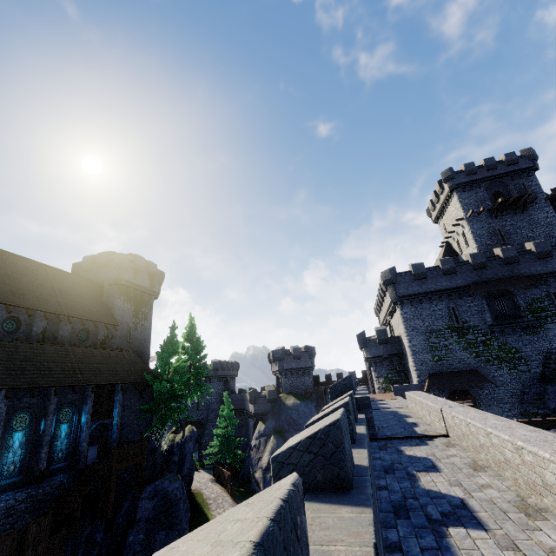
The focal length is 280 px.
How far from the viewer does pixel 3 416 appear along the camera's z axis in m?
16.7

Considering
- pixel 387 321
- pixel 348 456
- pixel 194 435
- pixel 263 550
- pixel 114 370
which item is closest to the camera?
pixel 263 550

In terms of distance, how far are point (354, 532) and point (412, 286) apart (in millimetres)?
32197

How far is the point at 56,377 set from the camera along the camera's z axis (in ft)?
66.7

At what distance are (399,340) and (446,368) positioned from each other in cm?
663

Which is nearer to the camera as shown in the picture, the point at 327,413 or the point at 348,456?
the point at 348,456

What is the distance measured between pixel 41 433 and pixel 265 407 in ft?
94.0

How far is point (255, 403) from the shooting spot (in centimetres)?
4291

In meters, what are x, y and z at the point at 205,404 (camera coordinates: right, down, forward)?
(-14.04, 24.47, 53.81)

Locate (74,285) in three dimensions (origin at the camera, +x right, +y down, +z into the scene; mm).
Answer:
(-20874, 757, 28484)

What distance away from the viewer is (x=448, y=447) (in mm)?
9500

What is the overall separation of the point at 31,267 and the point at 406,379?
135 feet

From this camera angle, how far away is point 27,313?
21.7 m

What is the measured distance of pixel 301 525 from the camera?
5.86ft

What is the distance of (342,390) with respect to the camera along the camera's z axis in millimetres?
13648

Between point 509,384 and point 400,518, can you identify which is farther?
point 509,384

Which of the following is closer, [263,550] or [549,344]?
[263,550]

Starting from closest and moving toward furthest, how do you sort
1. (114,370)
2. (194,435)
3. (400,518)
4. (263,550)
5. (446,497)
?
(263,550), (400,518), (446,497), (114,370), (194,435)

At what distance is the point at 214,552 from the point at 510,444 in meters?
7.56

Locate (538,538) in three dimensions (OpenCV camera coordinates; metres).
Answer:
(4.06, 4.06, 4.34)

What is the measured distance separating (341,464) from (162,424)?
25.5 m

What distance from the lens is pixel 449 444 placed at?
32.4 ft

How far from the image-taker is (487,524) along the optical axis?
4816mm
